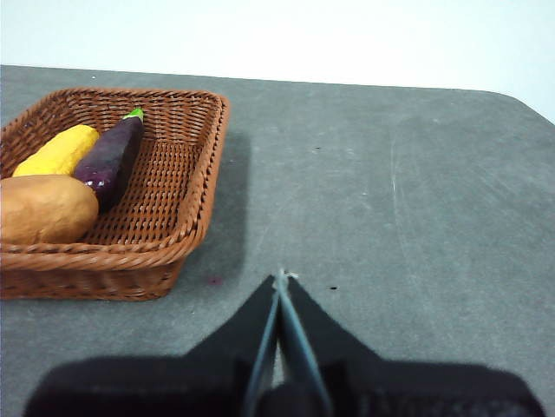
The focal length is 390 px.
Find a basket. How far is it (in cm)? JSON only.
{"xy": [130, 258], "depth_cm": 21.7}
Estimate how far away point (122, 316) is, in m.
0.260
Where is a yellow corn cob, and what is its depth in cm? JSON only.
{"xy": [58, 156], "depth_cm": 32.9}
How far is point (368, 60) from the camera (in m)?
0.686
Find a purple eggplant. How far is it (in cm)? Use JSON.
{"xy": [105, 168], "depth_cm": 32.0}
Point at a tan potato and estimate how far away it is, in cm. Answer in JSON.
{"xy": [47, 208], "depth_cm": 25.3}
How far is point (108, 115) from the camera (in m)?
0.436
